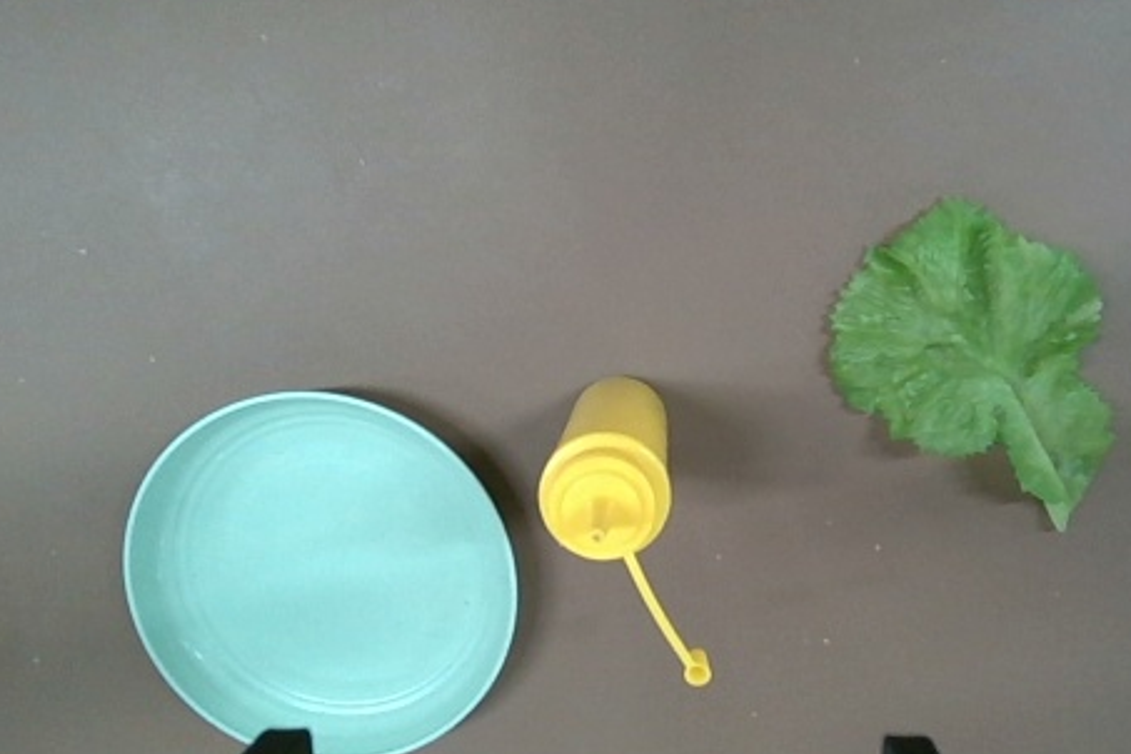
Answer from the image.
**As a shutter curtain closes across the frame starting from the left, which is hidden last, the leaf or the yellow squeeze bottle at pixel (605, 478)?**
the leaf

**If a cloth is pulled across the picture starting from the right edge, which gets covered first: the leaf or the yellow squeeze bottle at pixel (605, 478)?**
the leaf

**Trimming the image upward from its lower edge, which of the leaf or the yellow squeeze bottle at pixel (605, 478) is the last to be trimmed off?**
the leaf

